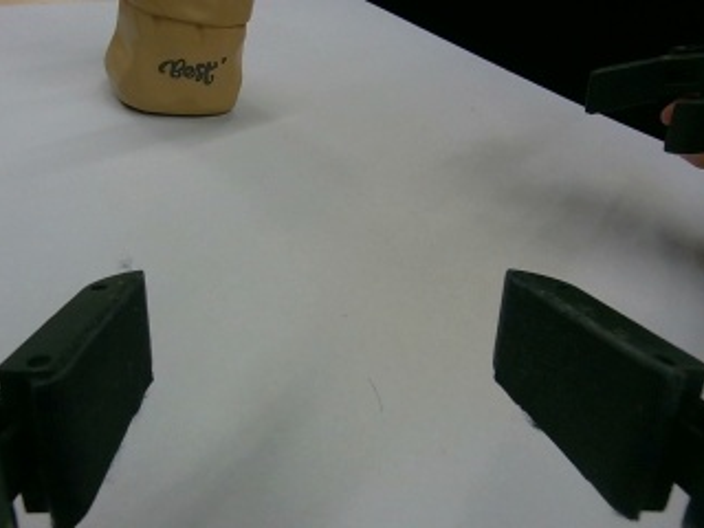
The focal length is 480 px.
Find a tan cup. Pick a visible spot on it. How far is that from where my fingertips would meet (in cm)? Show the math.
Where the fingertips would meet: pixel (329, 291), depth ≈ 11.2 cm
Tan cup: pixel (174, 53), depth ≈ 26.6 cm
Ahead = object depth - fingertip depth = 26.6 - 11.2 = 15.4 cm
Right of the fingertips ≈ -7.1 cm
Down from the fingertips ≈ -12.4 cm
Distance = √(ahead² + right² + down²) = √(15.4² + (-7.1)² + (-12.4)²) = 21.0 cm
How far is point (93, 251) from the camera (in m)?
0.202
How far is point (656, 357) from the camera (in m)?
0.067
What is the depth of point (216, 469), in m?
0.148
